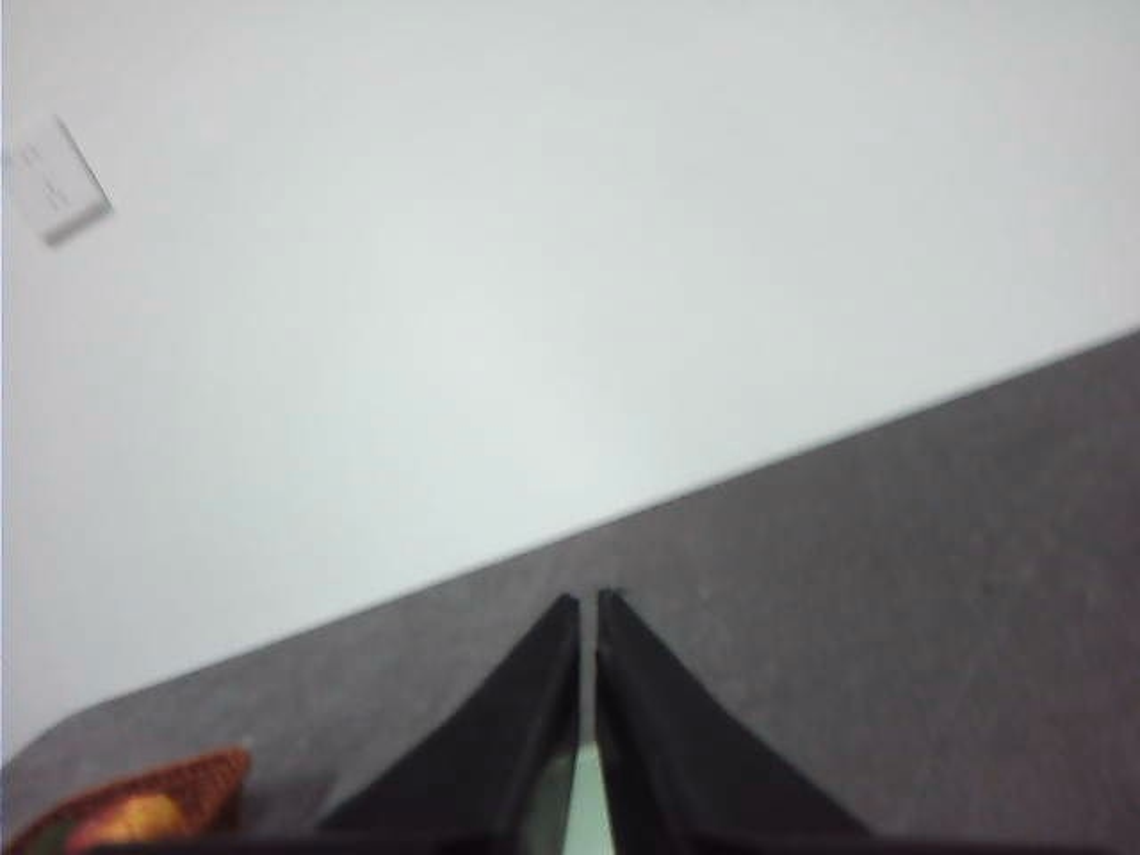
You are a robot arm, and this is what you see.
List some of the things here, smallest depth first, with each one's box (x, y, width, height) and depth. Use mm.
red and yellow fruit: [66, 794, 119, 61], 484 mm
brown basket: [4, 746, 247, 109], 537 mm
white wall switch: [4, 119, 106, 125], 767 mm

